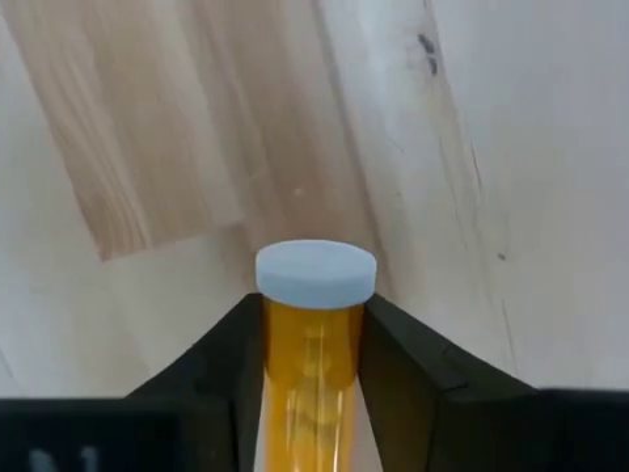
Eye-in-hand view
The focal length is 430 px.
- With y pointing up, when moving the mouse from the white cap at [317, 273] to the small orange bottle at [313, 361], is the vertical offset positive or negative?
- Negative.
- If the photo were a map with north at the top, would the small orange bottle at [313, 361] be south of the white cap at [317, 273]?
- Yes.
